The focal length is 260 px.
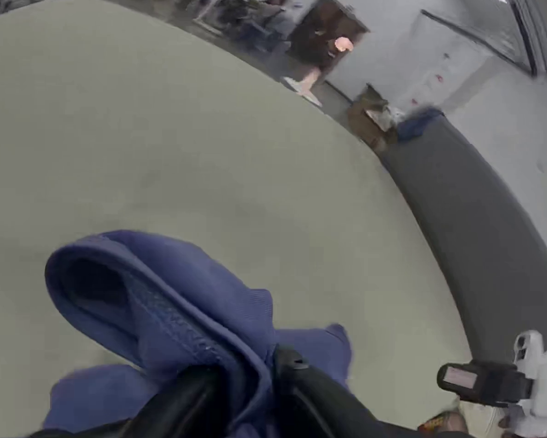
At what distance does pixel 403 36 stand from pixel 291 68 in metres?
3.97

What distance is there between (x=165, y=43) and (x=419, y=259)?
1263 millimetres

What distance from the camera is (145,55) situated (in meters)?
0.61

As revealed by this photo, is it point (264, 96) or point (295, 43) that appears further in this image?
point (295, 43)

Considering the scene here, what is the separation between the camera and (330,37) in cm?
612.5

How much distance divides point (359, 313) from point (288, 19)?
22.857 ft

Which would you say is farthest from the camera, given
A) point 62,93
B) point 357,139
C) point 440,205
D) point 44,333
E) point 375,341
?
point 357,139

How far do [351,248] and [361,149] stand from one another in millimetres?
1008

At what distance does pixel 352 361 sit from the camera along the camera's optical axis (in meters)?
0.40

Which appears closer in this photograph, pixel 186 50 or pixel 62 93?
pixel 62 93

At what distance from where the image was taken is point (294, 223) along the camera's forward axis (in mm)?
533

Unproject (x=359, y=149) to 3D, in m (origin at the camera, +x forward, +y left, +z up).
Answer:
(1.419, -0.495, 0.399)

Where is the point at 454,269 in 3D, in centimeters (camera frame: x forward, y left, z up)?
(102.8, -85.0, -22.1)

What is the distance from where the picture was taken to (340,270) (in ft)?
1.76

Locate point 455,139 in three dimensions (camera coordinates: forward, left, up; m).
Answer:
(1.196, -1.016, 0.448)

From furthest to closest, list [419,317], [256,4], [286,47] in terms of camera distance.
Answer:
1. [286,47]
2. [256,4]
3. [419,317]

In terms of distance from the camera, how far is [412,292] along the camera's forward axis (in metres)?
0.73

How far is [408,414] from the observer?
0.41 metres

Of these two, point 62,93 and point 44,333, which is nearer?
point 44,333

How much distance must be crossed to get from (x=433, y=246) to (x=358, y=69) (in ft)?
24.25

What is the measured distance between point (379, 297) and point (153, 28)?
4.011 feet

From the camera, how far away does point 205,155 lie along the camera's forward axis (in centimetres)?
48.7

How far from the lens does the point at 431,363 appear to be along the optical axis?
57.5cm
